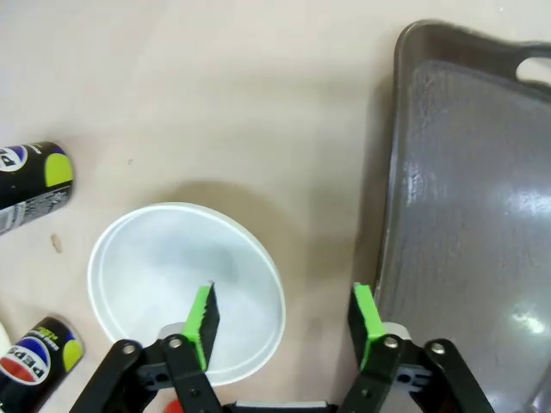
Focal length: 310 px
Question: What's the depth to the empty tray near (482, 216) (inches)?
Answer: It's 7.2 in away.

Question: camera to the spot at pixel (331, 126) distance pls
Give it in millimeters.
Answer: It's roughly 177 mm from the lens.

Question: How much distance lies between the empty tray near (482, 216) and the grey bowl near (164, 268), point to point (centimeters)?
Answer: I'd say 21.7 cm.

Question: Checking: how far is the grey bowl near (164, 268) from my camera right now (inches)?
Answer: 7.6 in.

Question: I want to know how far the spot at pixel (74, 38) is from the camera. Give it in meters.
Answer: The spot at pixel (74, 38) sits about 0.163 m away.

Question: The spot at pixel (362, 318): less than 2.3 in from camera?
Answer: Nope.

